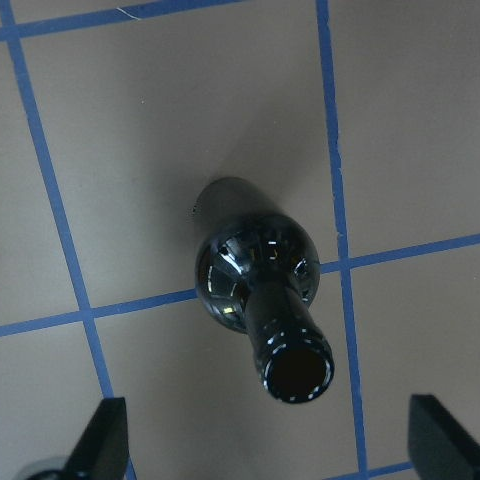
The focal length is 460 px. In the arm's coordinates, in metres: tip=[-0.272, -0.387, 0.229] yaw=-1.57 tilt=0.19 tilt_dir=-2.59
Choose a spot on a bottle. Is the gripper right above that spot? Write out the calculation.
Bottle: pixel (258, 262)
Going straight down, the gripper lands at: (254, 370)
Gap right in the picture ~ 0.012 m
Gap up in the picture ~ 0.023 m
Picture right, in the arm's axes = (cos(yaw), sin(yaw)) = (cos(-1.57), sin(-1.57)) = (0.001, -1.000)
Picture up, in the arm's axes = (-sin(yaw), cos(yaw)) = (1.000, 0.001)
Move = gap right * picture right + gap up * picture up = 0.012 * (0.001, -1.000) + 0.023 * (1.000, 0.001) = (0.023, -0.012) m
New position = tip + move = (-0.272, -0.387) + (0.023, -0.012) = (-0.249, -0.399) m
Length of the move = sqrt(0.023**2 + (-0.012)**2) = 0.026 m
Lined up (within 0.02 m)? 0.026 >= 0.02, so no
